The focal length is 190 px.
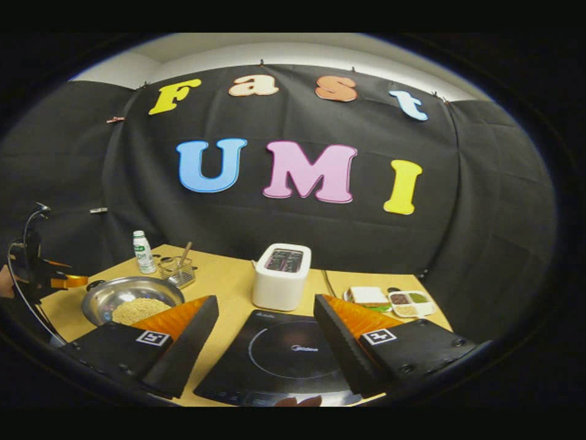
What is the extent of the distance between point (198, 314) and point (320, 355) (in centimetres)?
28.2

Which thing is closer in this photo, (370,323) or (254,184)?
(370,323)

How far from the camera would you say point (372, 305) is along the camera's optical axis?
0.405 m

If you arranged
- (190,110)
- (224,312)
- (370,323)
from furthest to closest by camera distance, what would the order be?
1. (190,110)
2. (224,312)
3. (370,323)

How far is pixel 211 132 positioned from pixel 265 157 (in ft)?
1.043

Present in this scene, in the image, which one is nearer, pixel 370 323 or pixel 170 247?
pixel 370 323

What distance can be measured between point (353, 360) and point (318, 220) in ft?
2.337

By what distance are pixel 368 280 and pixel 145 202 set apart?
111.5 cm

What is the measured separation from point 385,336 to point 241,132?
86.5 centimetres

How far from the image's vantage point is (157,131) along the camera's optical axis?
2.011 feet

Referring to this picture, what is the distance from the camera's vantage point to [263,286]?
0.380 metres

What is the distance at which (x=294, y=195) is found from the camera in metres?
0.752

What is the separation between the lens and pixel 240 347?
0.243 m

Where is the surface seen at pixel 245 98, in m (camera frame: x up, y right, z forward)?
(0.675, -0.188, 0.661)

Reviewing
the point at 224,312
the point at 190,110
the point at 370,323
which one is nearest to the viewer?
the point at 370,323

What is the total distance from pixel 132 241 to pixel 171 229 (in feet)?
0.945

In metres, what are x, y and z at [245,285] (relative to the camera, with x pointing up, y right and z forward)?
(-0.230, -0.144, 0.534)

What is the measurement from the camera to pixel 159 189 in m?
0.739

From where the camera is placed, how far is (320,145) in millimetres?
691

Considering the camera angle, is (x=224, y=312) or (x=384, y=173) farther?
(x=384, y=173)

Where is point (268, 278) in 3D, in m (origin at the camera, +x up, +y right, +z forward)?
(-0.141, -0.049, 0.373)

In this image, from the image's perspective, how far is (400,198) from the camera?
0.702 metres

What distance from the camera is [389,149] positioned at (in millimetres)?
660
